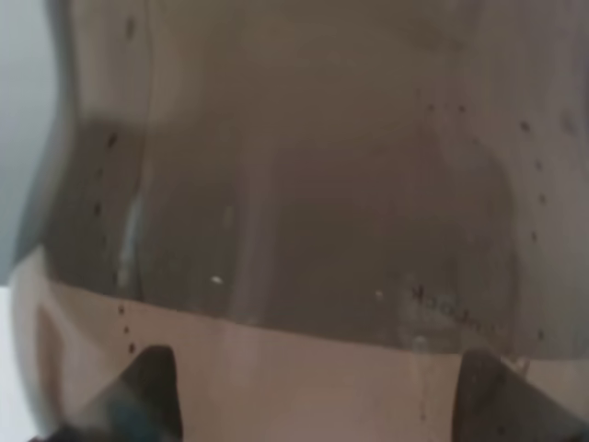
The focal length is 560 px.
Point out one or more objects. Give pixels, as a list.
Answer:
- bottle [294,185]

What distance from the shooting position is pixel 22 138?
0.39 m

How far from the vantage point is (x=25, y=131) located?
38.5cm

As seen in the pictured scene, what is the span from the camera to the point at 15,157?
15.19 inches
